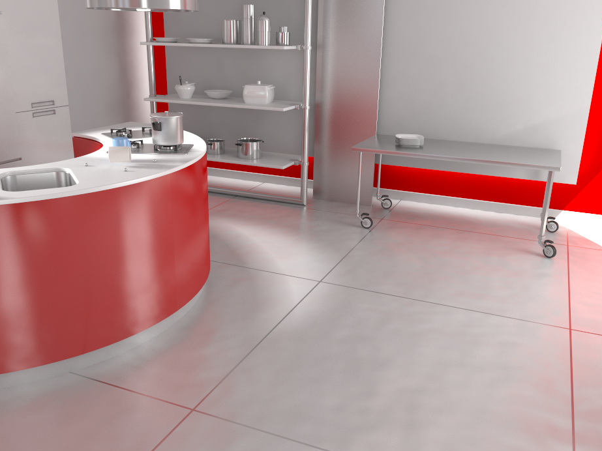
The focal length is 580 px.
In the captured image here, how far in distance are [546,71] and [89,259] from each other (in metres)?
3.80

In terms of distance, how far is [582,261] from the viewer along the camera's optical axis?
4.22 m

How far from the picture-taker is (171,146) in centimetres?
335

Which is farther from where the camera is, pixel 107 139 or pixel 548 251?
pixel 548 251

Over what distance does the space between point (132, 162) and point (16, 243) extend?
2.64 ft

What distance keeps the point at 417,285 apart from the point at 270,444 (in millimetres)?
1786

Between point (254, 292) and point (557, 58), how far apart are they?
3042 millimetres

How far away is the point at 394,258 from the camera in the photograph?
166 inches

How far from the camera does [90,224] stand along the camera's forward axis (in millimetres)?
2566

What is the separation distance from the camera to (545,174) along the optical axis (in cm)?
485

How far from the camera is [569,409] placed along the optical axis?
2533mm

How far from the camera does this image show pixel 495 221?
511cm

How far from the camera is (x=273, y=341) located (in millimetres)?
3041

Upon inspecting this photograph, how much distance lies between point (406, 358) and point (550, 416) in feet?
2.29

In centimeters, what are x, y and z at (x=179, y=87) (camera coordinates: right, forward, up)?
(-114, 545, 130)

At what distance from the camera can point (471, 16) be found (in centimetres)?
473

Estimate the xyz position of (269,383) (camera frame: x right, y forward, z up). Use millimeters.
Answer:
(-145, 2673, -733)

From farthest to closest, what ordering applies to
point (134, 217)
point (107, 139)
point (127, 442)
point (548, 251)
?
point (548, 251) > point (107, 139) > point (134, 217) > point (127, 442)

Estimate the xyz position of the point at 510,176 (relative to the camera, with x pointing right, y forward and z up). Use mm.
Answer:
(1792, 4963, 416)

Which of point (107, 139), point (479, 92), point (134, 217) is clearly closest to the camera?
point (134, 217)

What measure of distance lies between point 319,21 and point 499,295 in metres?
2.93

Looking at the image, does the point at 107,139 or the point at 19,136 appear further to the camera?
the point at 19,136

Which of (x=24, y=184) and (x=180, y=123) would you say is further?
(x=180, y=123)
